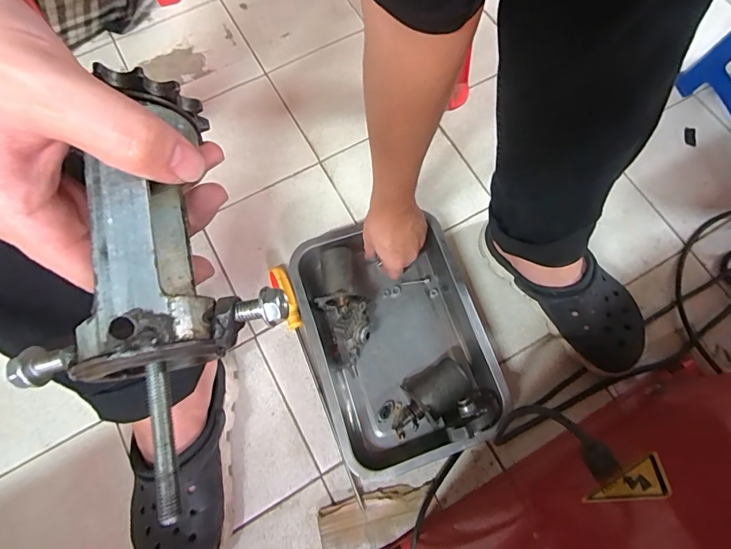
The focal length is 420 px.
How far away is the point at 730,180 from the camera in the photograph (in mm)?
621

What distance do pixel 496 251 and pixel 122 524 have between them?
1.903 feet

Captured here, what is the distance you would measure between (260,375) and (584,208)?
0.44 meters

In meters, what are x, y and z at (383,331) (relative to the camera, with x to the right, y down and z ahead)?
(0.027, 0.079, 0.578)

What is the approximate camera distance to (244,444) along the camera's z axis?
0.55 m

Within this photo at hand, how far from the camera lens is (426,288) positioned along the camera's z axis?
58.7cm

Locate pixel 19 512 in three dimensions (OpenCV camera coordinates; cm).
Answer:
(-42.5, 29.4, 54.7)

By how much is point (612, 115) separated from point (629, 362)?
313mm

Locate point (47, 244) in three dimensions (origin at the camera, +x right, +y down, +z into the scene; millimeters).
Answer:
(-112, -11, 157)

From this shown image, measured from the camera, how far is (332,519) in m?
0.51

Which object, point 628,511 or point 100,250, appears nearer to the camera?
point 100,250

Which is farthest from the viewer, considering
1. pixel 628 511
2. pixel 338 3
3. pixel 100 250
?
pixel 338 3

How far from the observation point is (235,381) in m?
0.55

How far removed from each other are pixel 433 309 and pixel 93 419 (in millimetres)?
464

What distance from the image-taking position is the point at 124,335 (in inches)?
5.29

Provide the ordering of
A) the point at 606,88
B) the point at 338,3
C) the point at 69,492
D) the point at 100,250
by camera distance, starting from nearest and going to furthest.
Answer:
the point at 100,250, the point at 606,88, the point at 69,492, the point at 338,3

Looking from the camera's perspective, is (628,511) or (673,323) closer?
(628,511)

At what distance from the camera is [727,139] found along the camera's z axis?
646 mm

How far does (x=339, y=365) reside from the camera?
0.55m

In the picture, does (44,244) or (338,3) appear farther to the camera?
(338,3)

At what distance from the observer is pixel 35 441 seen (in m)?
0.57

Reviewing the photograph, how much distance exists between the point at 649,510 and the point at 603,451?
249mm

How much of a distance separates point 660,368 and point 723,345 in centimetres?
10.5
